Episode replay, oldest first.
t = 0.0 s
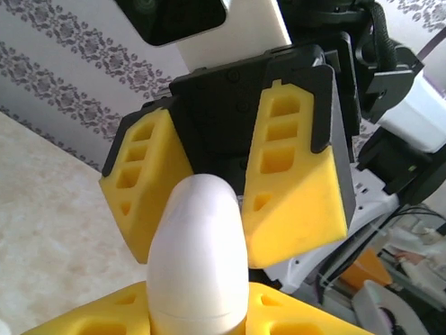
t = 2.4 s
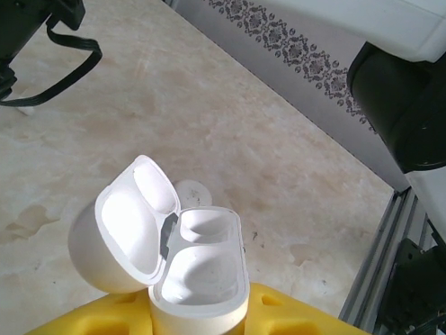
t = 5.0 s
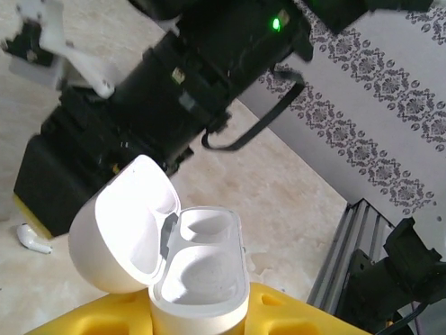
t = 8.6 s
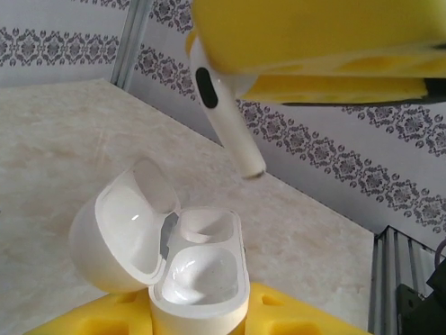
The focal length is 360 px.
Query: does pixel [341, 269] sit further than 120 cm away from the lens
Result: No
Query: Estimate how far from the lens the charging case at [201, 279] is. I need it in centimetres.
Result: 7.7
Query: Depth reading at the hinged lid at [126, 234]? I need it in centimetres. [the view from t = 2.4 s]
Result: 7.9
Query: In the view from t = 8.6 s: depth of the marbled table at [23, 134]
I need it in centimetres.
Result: 51.9
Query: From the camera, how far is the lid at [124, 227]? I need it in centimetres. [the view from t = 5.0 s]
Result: 7.7
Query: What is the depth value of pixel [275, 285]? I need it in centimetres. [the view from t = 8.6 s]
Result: 45.7
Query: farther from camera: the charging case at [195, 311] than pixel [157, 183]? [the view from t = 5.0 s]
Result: No
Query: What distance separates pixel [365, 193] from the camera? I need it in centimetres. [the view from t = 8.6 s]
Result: 76.5
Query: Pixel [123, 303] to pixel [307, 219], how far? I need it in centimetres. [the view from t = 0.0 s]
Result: 5.9
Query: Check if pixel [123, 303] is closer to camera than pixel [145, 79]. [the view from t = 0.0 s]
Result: Yes
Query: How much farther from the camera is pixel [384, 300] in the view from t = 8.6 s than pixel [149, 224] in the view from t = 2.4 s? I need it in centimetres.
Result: 44.1
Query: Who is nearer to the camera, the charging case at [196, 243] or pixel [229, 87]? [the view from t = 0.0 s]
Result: charging case at [196, 243]
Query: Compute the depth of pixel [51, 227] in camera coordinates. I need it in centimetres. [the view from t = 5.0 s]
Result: 19.3
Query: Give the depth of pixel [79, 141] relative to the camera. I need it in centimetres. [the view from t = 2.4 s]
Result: 40.0
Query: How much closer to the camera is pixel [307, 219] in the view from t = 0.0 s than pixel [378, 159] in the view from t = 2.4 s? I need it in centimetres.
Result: 67.0
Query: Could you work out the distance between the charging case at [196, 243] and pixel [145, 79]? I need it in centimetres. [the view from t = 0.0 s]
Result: 71.8
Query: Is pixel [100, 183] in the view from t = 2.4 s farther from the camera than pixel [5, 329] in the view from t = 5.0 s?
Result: Yes
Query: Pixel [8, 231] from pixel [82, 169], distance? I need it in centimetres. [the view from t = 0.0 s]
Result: 24.7
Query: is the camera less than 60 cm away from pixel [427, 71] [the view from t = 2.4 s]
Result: Yes
